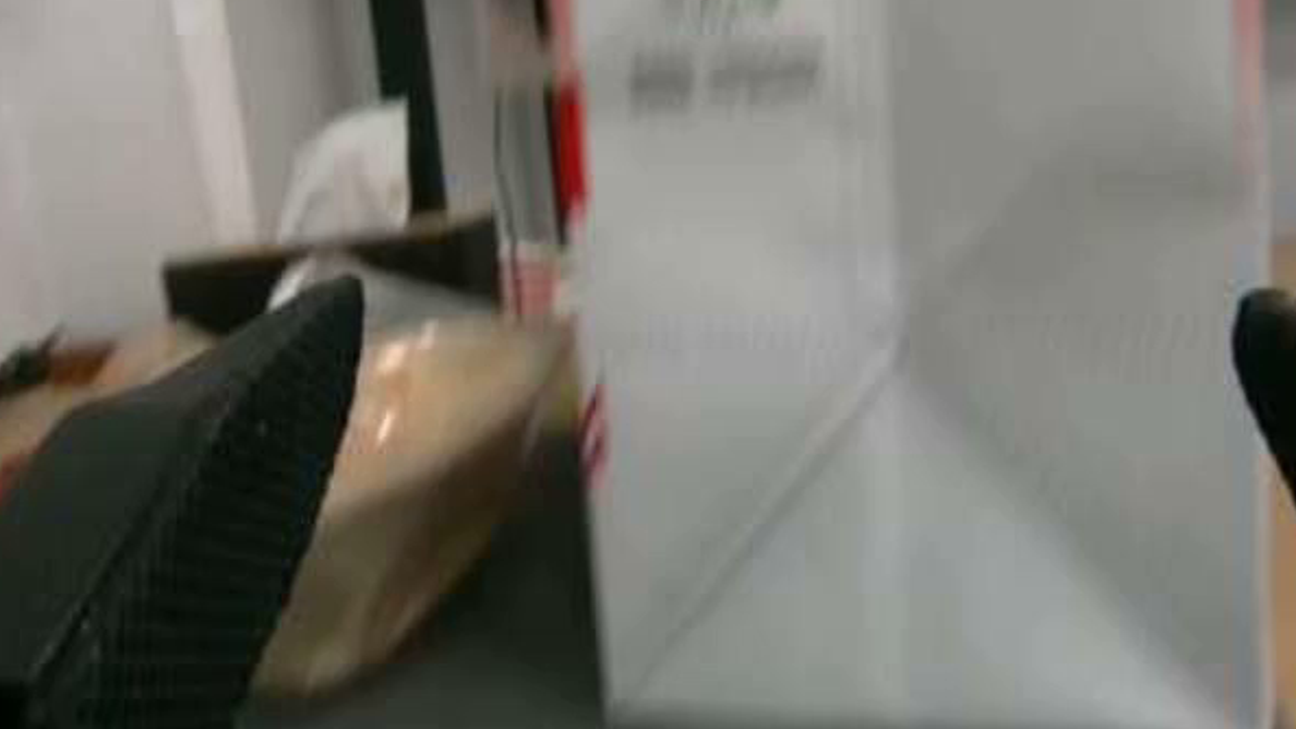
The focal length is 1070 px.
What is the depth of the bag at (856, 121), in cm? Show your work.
Actual span ≈ 19.0 cm
Edges: (569, 125), (1256, 116)
Span in the image = √((1256 − 569)² + (125 − 116)²) = 687 px
Distance = focal length × actual span ÷ span in the image = 1070 × 19.0 ÷ 687 = 29.6 cm
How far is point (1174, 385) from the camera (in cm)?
28.7
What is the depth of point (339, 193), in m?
0.803
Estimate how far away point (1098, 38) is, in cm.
28.0
